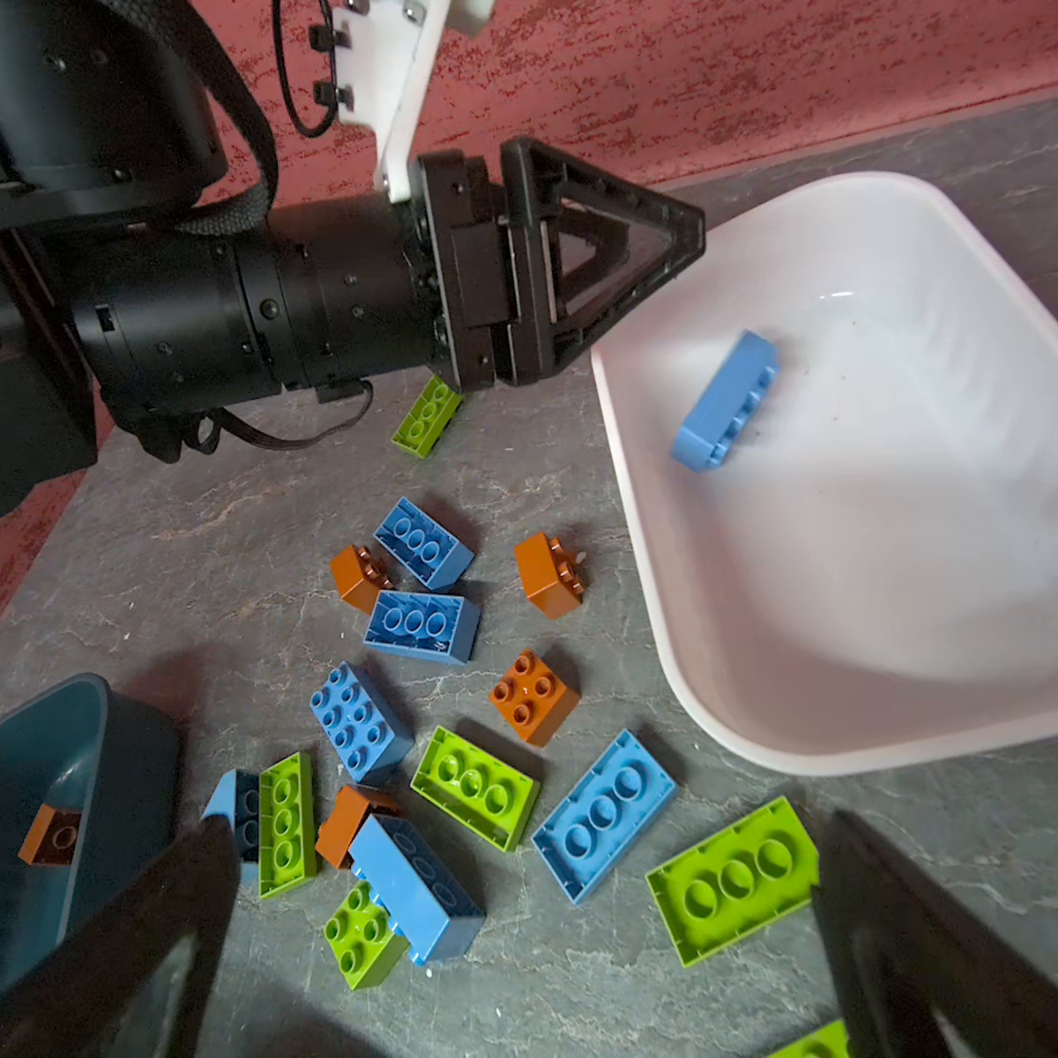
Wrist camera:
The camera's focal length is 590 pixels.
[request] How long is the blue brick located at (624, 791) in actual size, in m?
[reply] About 0.065 m.
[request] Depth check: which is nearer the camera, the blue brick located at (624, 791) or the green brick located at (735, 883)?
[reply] The green brick is nearer.
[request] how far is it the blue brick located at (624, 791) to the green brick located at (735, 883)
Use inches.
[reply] About 2.1 in, straight-line.
